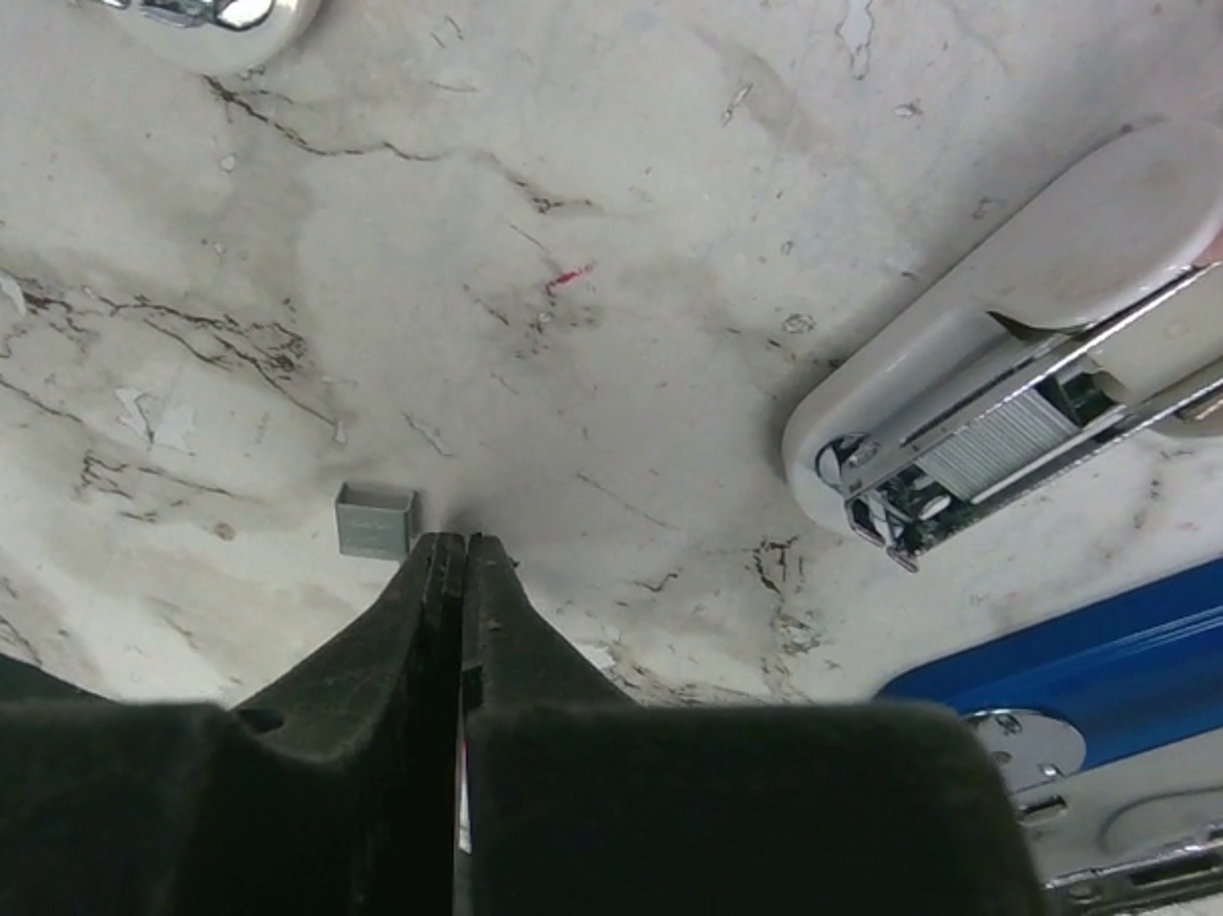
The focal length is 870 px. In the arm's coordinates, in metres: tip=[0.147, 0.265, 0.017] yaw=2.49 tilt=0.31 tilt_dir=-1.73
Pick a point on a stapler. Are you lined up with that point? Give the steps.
Stapler: pixel (1133, 314)
Where the gripper would land: (471, 529)
Gap right in the picture ≈ 0.078 m
Gap up in the picture ≈ 0.058 m
Picture right, in the arm's axes = (cos(yaw), sin(yaw)) = (cos(2.49), sin(2.49)) = (-0.795, 0.606)
Picture up, in the arm's axes = (-sin(yaw), cos(yaw)) = (-0.606, -0.795)
Move = gap right * picture right + gap up * picture up = 0.078 * (-0.795, 0.606) + 0.058 * (-0.606, -0.795) = (-0.097, 0.001) m
Target = tip + move = (0.147, 0.265) + (-0.097, 0.001) = (0.050, 0.266) m
Length of the move = sqrt((-0.097)^2 + 0.001^2) = 0.097 m
Lined up (within 0.02 m)? 0.097 >= 0.02, so no
